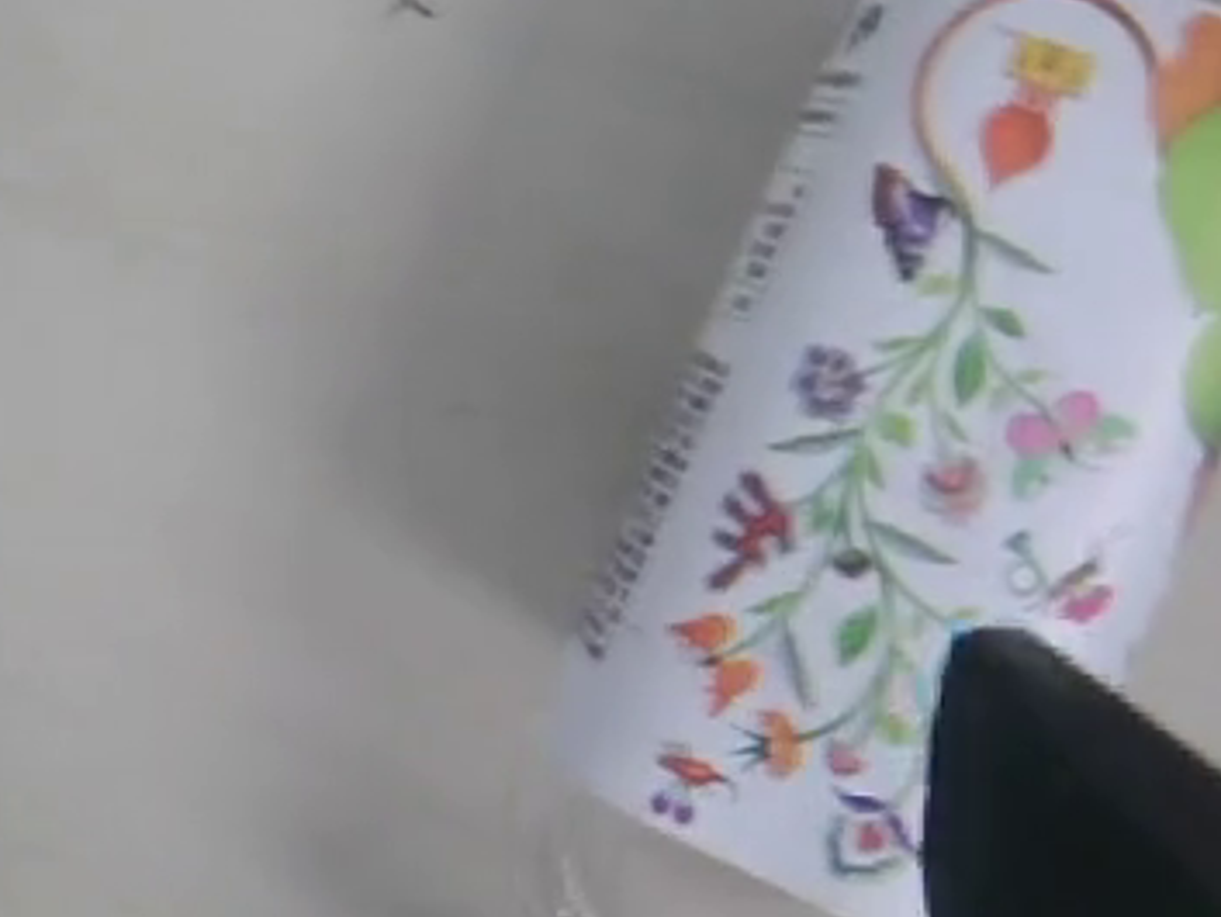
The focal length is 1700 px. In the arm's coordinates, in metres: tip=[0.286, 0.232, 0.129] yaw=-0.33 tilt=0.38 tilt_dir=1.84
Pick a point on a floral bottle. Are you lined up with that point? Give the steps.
Floral bottle: at (932, 451)
Where the gripper would land: (603, 520)
Offset right in the image ≈ 0.038 m
Offset up in the image ≈ 0.013 m
Image right, in the arm's axes = (cos(yaw), sin(yaw)) = (cos(-0.33), sin(-0.33)) = (0.946, -0.324)
Image up, in the arm's axes = (-sin(yaw), cos(yaw)) = (0.324, 0.946)
Move = offset right · image right + offset up · image up = 0.038 · (0.946, -0.324) + 0.013 · (0.324, 0.946) = (0.040, 0.000) m
New position = tip + move = (0.286, 0.232) + (0.040, 0.000) = (0.326, 0.232) m
Distance to move = √(0.040² + 0.000²) = 0.040 m
Lined up (within 0.02 m)? 0.040 ≥ 0.02, so no
